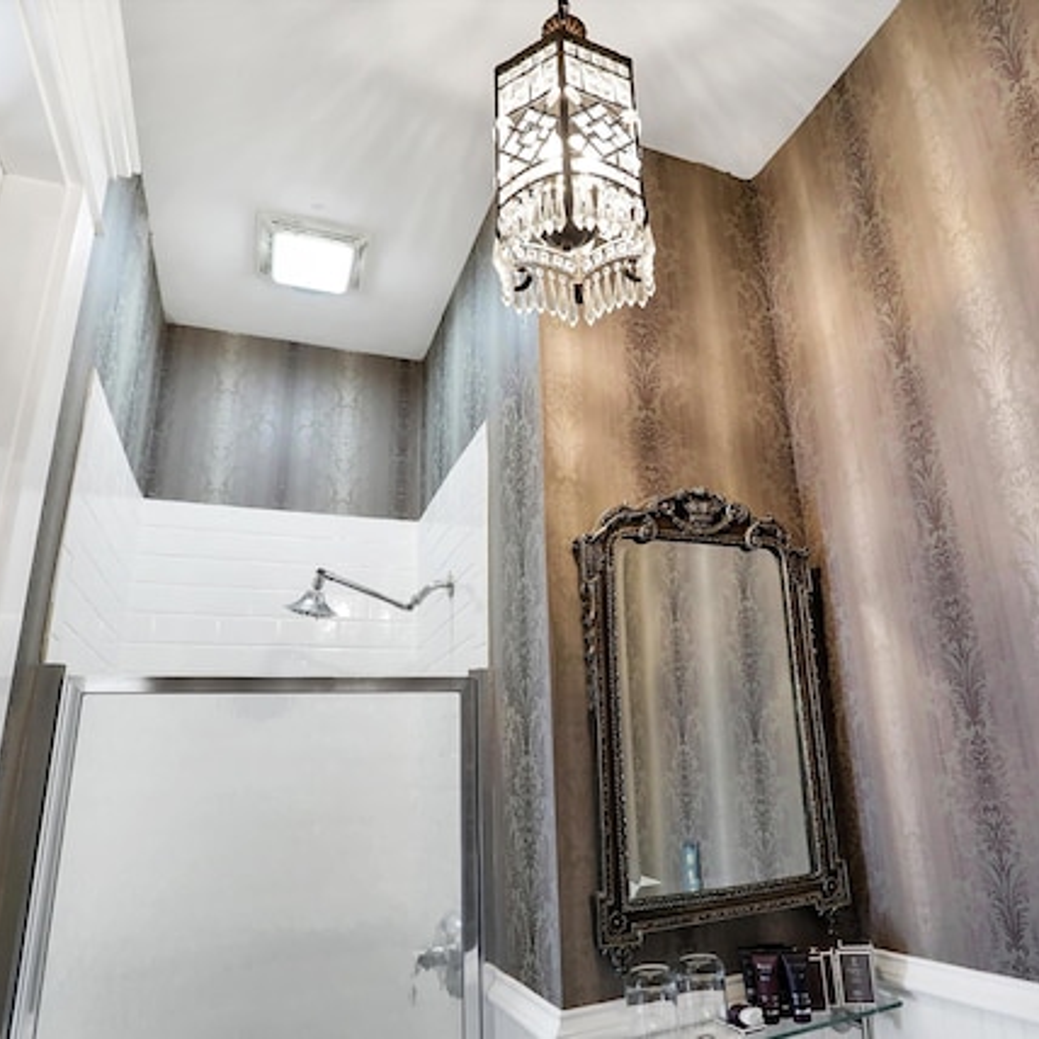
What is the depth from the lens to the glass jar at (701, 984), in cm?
136.9
